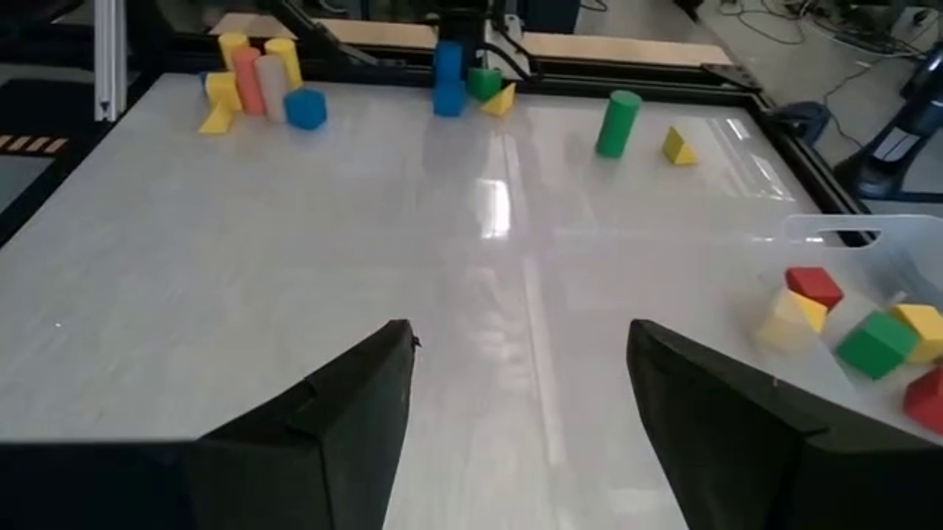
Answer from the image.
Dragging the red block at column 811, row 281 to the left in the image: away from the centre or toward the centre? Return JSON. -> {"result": "toward the centre"}
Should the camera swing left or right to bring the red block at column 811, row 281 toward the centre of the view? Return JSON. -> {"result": "right"}
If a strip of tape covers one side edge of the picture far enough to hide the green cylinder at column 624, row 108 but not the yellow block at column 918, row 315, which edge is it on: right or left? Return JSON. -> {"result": "left"}
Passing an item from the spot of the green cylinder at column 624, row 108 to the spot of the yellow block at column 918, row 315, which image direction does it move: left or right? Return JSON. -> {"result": "right"}
